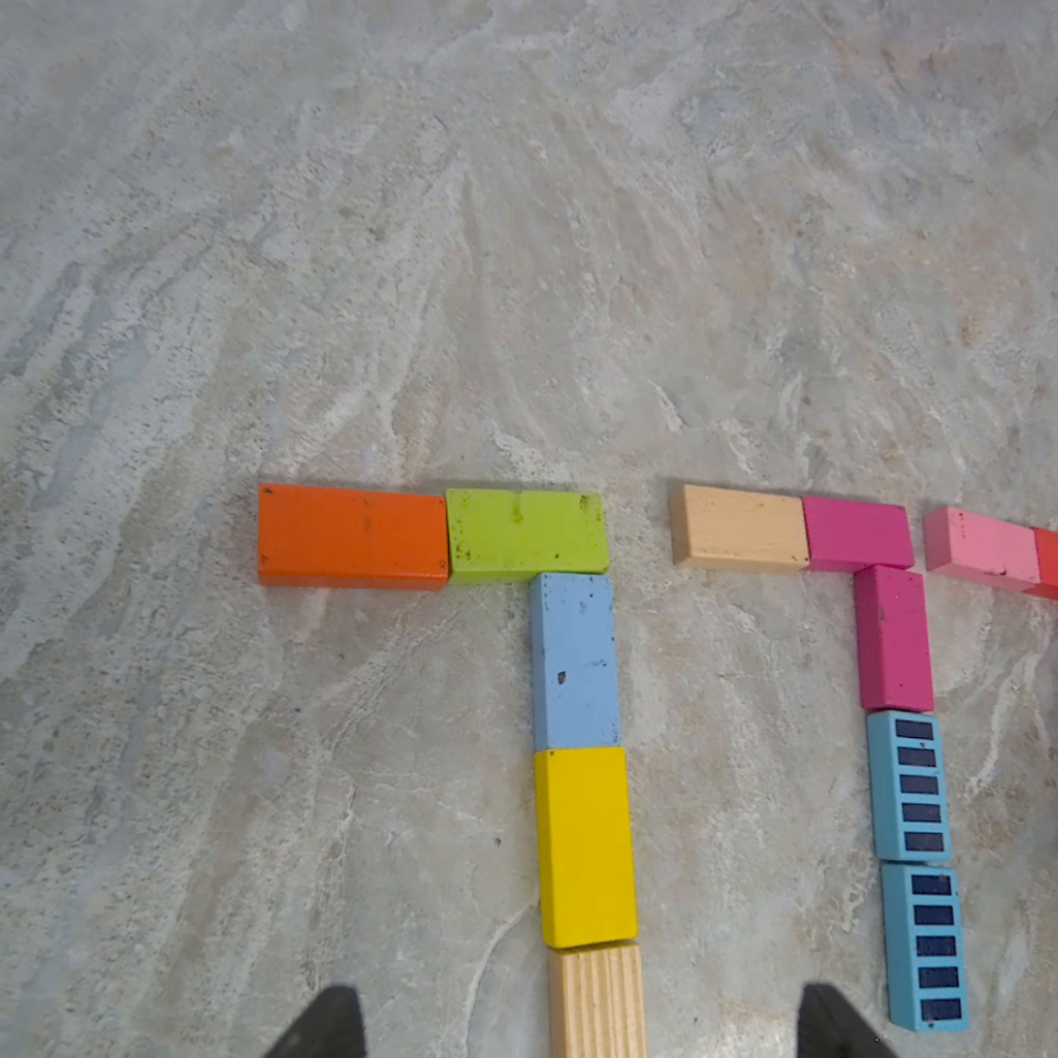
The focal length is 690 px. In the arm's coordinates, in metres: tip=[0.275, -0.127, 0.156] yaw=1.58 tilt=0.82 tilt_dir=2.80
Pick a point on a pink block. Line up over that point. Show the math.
Pink block: at (897, 677)
Spot straight below the gripper: (425, 911)
Gap right in the image ~ 0.196 m
Gap up in the image ~ 0.084 m
Image right, in the arm's axes = (cos(yaw), sin(yaw)) = (cos(1.58), sin(1.58)) = (-0.009, 1.000)
Image up, in the arm's axes = (-sin(yaw), cos(yaw)) = (-1.000, -0.009)
Move = gap right * image right + gap up * image up = 0.196 * (-0.009, 1.000) + 0.084 * (-1.000, -0.009) = (-0.086, 0.195) m
New position = tip + move = (0.275, -0.127) + (-0.086, 0.195) = (0.189, 0.068) m
Distance to move = sqrt((-0.086)**2 + 0.195**2) = 0.213 m
Lined up to begin with (within 0.02 m)? 0.213 >= 0.02, so no
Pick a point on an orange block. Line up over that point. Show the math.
Orange block: at (346, 540)
Spot straight below the gripper: (425, 911)
Gap right in the image ~ -0.036 m
Gap up in the image ~ 0.110 m
Image right, in the arm's axes = (cos(yaw), sin(yaw)) = (cos(1.58), sin(1.58)) = (-0.009, 1.000)
Image up, in the arm's axes = (-sin(yaw), cos(yaw)) = (-1.000, -0.009)
Move = gap right * image right + gap up * image up = -0.036 * (-0.009, 1.000) + 0.110 * (-1.000, -0.009) = (-0.110, -0.037) m
New position = tip + move = (0.275, -0.127) + (-0.110, -0.037) = (0.165, -0.164) m
Distance to move = sqrt((-0.110)**2 + (-0.037)**2) = 0.116 m
Lined up to begin with (within 0.02 m)? 0.116 >= 0.02, so no
